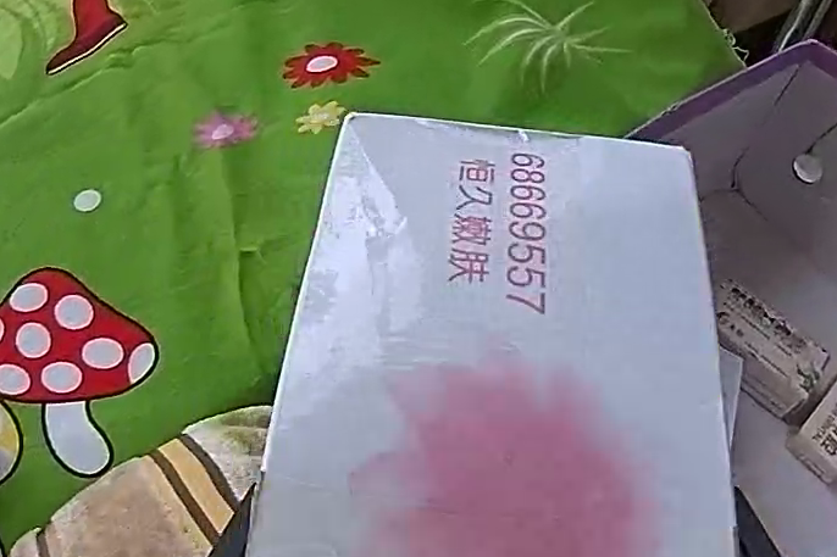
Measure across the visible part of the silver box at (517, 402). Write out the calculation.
Actual span ≈ 6.4 cm
Edges: (279, 379), (728, 424)
Apparent span = √((728 − 279)² + (424 − 379)²) = 451 px
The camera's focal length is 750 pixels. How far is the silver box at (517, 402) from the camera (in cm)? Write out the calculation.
Depth = focal length × actual span / apparent span = 750 × 6.4 / 451 = 10.6 cm
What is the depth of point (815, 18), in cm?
74.5
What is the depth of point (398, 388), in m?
0.102
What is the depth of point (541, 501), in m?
0.097
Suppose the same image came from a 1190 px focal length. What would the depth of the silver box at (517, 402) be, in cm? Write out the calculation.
Depth = focal length × actual span / apparent span = 1190 × 6.4 / 451 = 16.9 cm
